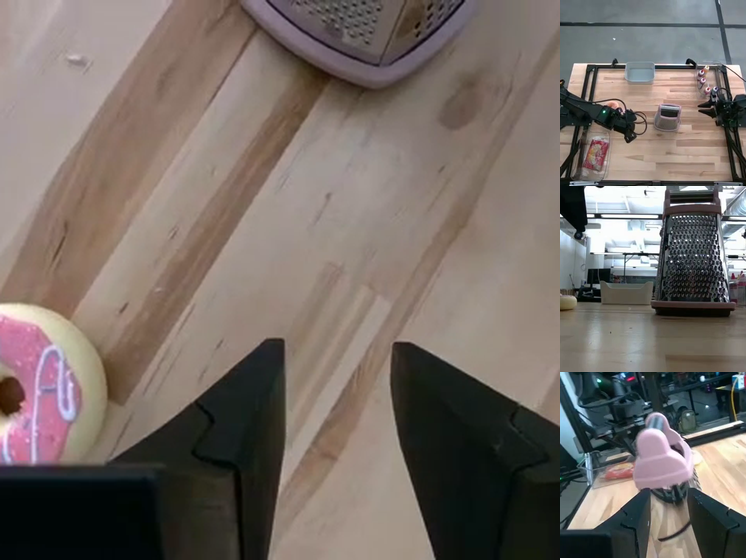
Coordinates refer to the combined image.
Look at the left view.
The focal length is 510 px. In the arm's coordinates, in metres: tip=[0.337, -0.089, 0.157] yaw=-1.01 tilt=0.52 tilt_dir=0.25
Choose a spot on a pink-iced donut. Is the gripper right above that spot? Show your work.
Pink-iced donut: at (5, 391)
Spot straight below the gripper: (262, 365)
Gap right in the picture ≈ -0.123 m
Gap up in the picture ≈ -0.012 m
Picture right, in the arm's axes = (cos(yaw), sin(yaw)) = (cos(-1.01), sin(-1.01)) = (0.532, -0.847)
Picture up, in the arm's axes = (-sin(yaw), cos(yaw)) = (0.847, 0.532)
Move = gap right × picture right + gap up × picture up = -0.123 × (0.532, -0.847) + (-0.012) × (0.847, 0.532) = (-0.076, 0.098) m
Target = tip + move = (0.337, -0.089) + (-0.076, 0.098) = (0.261, 0.009) m
Length of the move = √((-0.076)² + 0.098²) = 0.124 m
Lined up (within 0.02 m)? 0.124 ≥ 0.02, so no
